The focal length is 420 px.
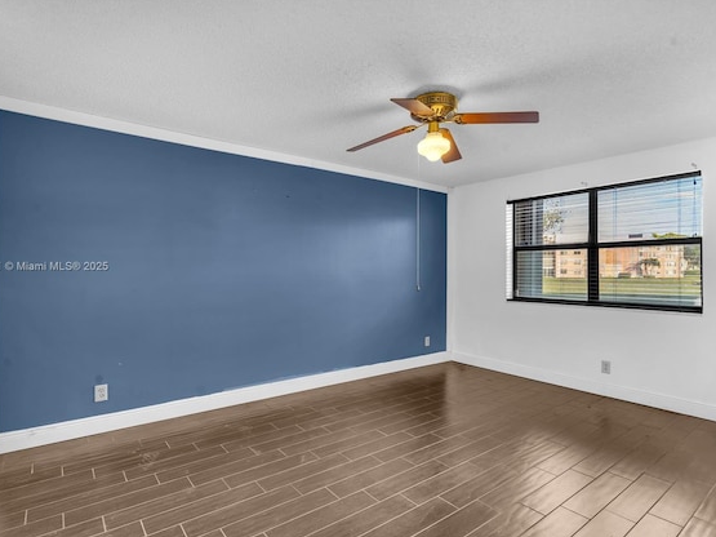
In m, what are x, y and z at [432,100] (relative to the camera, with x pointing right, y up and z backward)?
(0.47, 1.07, -2.68)

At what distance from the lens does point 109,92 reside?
279 centimetres

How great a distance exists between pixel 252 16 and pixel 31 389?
2.88 metres

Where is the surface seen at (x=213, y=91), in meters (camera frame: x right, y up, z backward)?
(-0.95, 1.17, -2.78)

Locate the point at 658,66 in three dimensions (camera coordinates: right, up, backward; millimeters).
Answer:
(1694, 1138, -2384)

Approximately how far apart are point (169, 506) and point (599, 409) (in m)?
3.57

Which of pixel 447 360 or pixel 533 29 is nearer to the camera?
pixel 533 29

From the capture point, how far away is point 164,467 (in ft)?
8.72

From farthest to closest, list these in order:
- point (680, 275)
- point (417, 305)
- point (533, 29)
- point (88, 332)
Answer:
point (417, 305) → point (680, 275) → point (88, 332) → point (533, 29)

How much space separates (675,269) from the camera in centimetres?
390

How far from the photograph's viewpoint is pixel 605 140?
3710 millimetres

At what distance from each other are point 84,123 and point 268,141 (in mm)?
1421

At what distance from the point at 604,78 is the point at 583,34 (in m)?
0.59

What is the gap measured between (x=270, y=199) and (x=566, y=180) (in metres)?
3.20

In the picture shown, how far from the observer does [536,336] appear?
16.1 feet

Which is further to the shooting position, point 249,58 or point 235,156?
point 235,156

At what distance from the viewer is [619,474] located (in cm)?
264

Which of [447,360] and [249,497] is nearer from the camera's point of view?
[249,497]

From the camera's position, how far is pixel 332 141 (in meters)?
3.85

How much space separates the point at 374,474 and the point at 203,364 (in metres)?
1.88

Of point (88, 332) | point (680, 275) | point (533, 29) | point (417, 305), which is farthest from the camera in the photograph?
point (417, 305)

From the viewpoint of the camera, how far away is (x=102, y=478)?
252 centimetres

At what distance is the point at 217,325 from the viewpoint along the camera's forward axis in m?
3.81
